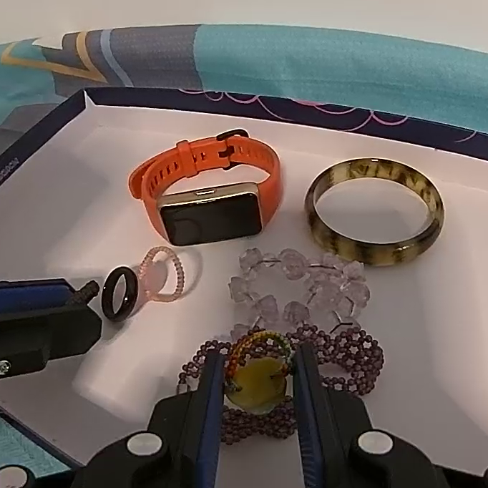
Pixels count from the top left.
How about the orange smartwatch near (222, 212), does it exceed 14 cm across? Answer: No.
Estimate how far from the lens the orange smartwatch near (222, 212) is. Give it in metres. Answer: 0.179 m, roughly.
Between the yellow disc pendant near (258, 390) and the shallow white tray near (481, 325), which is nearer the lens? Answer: Closer: the yellow disc pendant
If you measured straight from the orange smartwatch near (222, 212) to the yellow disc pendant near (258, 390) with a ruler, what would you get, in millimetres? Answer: That's roughly 82 mm.
